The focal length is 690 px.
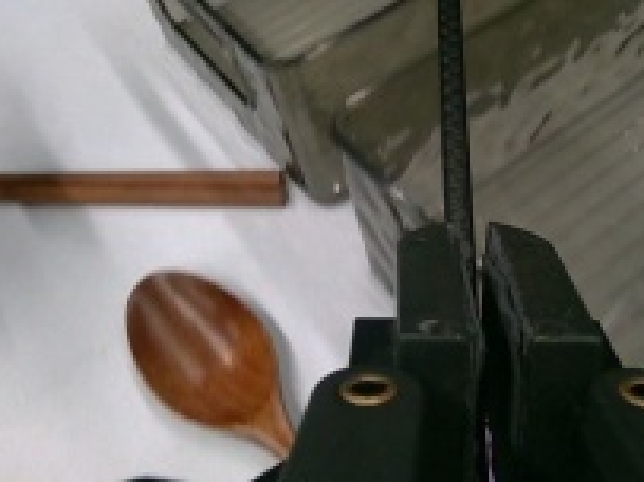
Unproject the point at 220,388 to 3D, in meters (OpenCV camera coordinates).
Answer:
(-0.032, 0.048, 0.229)

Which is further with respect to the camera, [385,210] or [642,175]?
[642,175]

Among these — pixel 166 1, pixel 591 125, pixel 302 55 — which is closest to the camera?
pixel 302 55

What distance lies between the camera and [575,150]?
26.8 centimetres

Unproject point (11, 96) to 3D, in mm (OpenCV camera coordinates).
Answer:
(-152, -72, 357)

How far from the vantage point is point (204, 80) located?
32.6cm

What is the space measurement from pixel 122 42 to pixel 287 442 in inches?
9.45

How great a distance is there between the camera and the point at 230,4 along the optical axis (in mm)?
365

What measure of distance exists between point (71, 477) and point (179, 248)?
0.298 feet

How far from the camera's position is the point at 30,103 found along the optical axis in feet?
1.155

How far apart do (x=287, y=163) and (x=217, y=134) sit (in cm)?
5.3

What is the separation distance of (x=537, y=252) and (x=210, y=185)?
0.215 m

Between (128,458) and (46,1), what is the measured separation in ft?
0.909

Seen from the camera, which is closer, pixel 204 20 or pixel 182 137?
pixel 204 20

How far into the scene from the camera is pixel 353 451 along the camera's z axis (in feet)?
0.200

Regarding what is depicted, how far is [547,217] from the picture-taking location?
0.253 meters

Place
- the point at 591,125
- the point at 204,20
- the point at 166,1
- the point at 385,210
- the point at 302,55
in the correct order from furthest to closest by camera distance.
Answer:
the point at 166,1 > the point at 591,125 > the point at 204,20 > the point at 302,55 > the point at 385,210

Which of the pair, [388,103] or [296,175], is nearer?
[388,103]

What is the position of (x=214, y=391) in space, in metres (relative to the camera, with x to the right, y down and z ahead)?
(-0.034, 0.049, 0.229)

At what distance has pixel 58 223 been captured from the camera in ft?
0.994

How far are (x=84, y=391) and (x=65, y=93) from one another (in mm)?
164

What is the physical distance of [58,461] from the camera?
0.242 m

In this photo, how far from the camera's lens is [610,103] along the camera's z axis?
0.912ft
